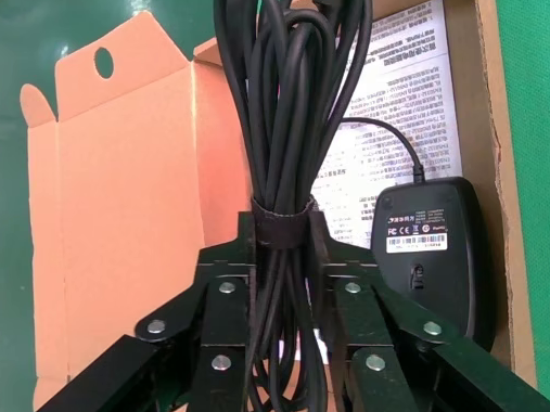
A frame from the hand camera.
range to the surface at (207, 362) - 9.4 centimetres
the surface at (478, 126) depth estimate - 23.6 centimetres
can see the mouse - True
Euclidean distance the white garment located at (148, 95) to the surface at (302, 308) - Not in the image
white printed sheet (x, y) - (411, 84)
